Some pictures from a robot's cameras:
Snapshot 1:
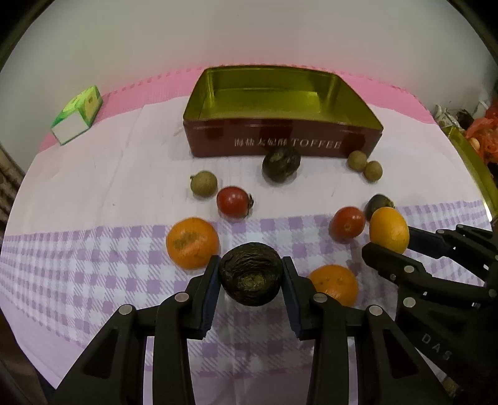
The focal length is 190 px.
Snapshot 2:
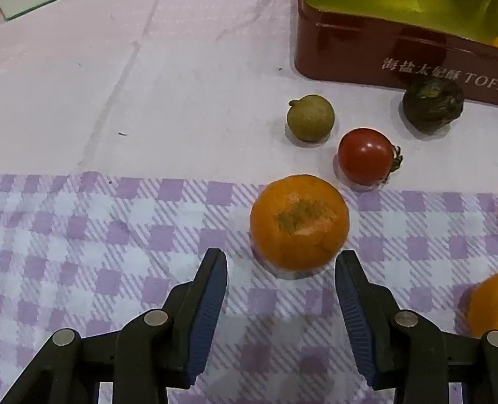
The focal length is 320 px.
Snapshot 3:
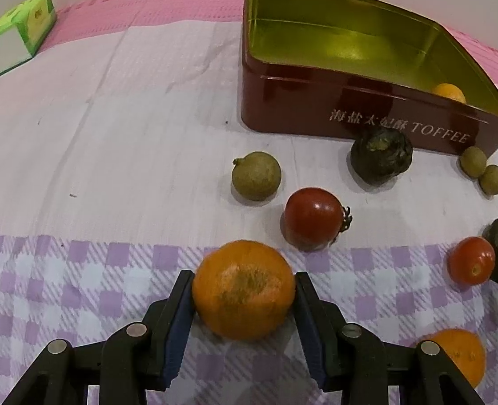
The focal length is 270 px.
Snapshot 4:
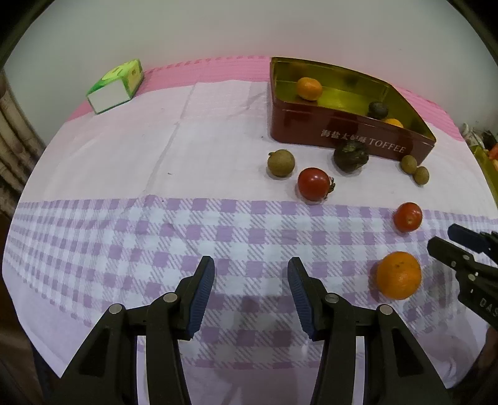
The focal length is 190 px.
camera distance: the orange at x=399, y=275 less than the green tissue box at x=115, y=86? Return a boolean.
true
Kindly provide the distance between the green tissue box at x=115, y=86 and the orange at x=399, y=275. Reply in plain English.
The green tissue box at x=115, y=86 and the orange at x=399, y=275 are 489mm apart.
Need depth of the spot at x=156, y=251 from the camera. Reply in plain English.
The spot at x=156, y=251 sits 145mm from the camera.
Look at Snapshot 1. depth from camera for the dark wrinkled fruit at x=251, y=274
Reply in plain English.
The z-distance from the camera to the dark wrinkled fruit at x=251, y=274 is 104mm.
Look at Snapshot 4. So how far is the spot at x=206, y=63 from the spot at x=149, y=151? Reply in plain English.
A straight line from the spot at x=206, y=63 to the spot at x=149, y=151 would be 305mm long.
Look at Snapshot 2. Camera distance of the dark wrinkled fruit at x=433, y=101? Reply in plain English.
Along the camera's viewing axis, the dark wrinkled fruit at x=433, y=101 is 152mm out.
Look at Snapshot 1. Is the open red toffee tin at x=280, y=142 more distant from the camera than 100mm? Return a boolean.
true
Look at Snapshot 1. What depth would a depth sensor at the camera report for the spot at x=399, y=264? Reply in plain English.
The camera is separated from the spot at x=399, y=264 by 89mm.
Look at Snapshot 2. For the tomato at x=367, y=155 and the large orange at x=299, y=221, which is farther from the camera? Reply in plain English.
Of the tomato at x=367, y=155 and the large orange at x=299, y=221, the more distant from the viewpoint is the tomato.
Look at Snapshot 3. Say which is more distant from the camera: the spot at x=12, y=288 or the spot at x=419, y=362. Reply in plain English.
Depth comparison of the spot at x=12, y=288 and the spot at x=419, y=362: the farther is the spot at x=12, y=288.
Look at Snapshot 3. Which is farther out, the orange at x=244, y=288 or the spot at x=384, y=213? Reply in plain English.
Of the orange at x=244, y=288 and the spot at x=384, y=213, the camera is farther from the spot at x=384, y=213.
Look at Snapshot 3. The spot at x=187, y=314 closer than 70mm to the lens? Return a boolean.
false
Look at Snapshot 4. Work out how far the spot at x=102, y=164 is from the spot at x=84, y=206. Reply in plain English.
The distance separating the spot at x=102, y=164 and the spot at x=84, y=206 is roughly 66mm.
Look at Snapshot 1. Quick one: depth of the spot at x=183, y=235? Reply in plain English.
Judging by eye, the spot at x=183, y=235 is 134mm from the camera.
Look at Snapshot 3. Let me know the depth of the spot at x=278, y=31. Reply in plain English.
The camera's distance to the spot at x=278, y=31 comes out to 242mm.
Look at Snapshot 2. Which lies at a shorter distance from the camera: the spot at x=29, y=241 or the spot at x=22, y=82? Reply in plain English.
Depth-wise, of the spot at x=29, y=241 and the spot at x=22, y=82, the nearer is the spot at x=29, y=241.
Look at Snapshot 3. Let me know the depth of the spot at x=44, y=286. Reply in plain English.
The range from the camera to the spot at x=44, y=286 is 116mm.
